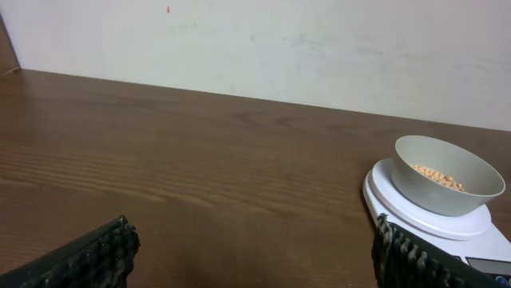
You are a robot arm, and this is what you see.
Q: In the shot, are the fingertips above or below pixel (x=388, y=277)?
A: above
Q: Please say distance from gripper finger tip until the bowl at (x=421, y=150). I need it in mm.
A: 354
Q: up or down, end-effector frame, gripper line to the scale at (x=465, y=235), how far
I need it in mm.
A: 145 down
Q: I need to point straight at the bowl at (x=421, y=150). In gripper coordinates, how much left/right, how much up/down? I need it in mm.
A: 230 right and 96 down
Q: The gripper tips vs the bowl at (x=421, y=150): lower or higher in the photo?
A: lower
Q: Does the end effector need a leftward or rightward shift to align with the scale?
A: right
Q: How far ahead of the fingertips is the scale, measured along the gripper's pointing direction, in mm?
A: 142
